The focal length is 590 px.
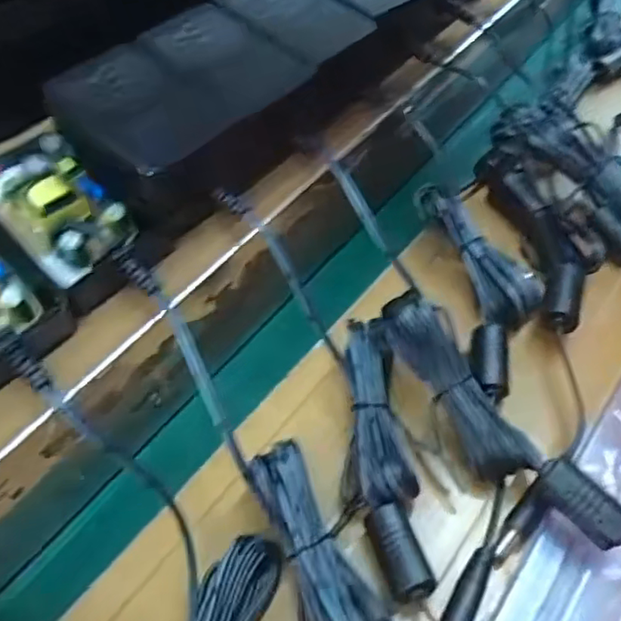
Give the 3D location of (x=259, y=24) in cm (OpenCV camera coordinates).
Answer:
(-2.2, -12.3, 25.0)

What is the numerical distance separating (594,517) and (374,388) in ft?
0.263

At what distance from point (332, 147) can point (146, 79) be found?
0.080 m

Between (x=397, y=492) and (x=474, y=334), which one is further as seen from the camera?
(x=474, y=334)

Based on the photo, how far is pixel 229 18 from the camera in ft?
0.813

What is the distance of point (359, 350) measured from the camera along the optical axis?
0.226 m

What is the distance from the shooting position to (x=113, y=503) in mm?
207

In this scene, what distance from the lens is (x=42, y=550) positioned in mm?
201

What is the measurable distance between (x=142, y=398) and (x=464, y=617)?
0.126 meters

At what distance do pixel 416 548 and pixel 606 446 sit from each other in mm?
79

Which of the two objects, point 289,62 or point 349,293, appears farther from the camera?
point 349,293

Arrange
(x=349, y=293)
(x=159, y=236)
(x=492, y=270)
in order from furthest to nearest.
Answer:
(x=349, y=293), (x=492, y=270), (x=159, y=236)

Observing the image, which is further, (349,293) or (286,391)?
(349,293)

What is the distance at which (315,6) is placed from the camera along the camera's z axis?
0.851 feet

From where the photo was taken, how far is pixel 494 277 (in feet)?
0.810

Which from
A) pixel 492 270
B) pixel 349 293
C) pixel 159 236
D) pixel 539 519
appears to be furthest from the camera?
pixel 349 293

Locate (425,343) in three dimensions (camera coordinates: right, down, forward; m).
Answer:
(0.042, 0.012, 0.216)

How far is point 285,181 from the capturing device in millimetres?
237

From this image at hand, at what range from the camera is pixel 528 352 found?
24.8 centimetres

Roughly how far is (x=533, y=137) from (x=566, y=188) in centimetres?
3.5

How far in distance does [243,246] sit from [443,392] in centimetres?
9.0

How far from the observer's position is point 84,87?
0.715 ft

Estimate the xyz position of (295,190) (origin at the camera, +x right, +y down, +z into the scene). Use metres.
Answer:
(-0.006, -0.048, 0.235)
